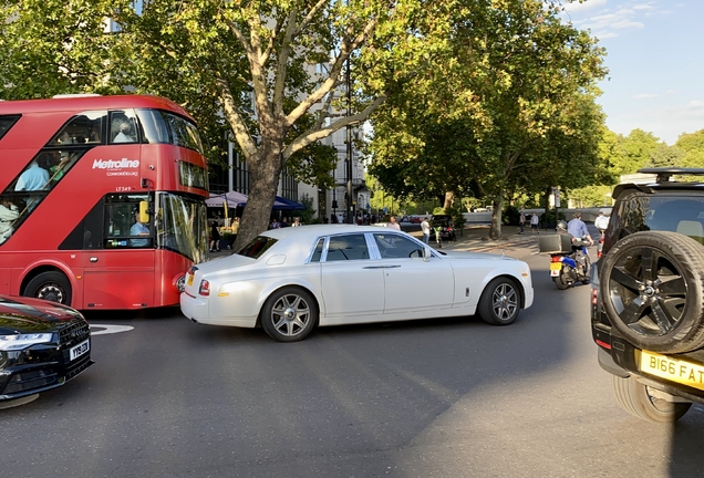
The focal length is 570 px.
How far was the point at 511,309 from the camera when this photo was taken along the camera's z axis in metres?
8.66

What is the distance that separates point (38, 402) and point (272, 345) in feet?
9.41

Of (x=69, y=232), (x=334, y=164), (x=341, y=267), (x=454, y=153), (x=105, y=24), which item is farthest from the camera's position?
(x=454, y=153)

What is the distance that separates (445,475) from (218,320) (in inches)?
177

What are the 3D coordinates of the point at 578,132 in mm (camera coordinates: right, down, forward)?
(14199, -6700, 35688)

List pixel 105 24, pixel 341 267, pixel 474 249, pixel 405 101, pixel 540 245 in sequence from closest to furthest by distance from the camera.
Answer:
pixel 341 267 → pixel 540 245 → pixel 105 24 → pixel 405 101 → pixel 474 249

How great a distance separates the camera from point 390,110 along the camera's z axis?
19.1 m

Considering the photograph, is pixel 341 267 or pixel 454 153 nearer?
pixel 341 267

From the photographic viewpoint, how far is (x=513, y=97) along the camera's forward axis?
19906mm

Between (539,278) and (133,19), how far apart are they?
1291 centimetres

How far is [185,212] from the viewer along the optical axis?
1051 cm

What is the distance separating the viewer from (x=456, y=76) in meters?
16.8

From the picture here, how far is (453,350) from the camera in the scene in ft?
23.2

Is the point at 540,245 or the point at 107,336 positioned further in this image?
the point at 540,245

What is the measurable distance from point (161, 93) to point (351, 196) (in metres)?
6.47

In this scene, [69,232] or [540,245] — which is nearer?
[69,232]

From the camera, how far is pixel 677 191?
399cm

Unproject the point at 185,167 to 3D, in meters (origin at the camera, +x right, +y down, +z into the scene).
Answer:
(-3.07, -1.31, 10.48)

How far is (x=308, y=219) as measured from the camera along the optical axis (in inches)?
1489

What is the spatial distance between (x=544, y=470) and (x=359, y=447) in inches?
49.3

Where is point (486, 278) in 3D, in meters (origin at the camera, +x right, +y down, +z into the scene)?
(2.00, 0.58, 8.46)

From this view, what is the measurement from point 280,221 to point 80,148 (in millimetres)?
25460

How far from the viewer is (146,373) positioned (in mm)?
6242
